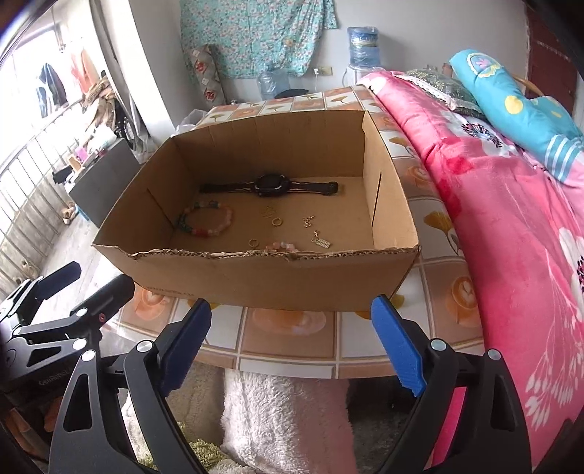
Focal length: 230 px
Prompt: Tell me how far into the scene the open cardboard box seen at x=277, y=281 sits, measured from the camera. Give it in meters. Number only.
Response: 0.164

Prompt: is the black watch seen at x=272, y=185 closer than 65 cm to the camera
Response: Yep

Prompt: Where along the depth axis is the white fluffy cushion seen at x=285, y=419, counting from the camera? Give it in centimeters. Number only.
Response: 16.9

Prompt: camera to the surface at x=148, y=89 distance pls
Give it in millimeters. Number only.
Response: 1179

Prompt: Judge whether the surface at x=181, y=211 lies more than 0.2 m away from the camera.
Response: Yep

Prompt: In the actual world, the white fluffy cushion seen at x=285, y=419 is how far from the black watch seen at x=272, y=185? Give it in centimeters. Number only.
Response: 30.4

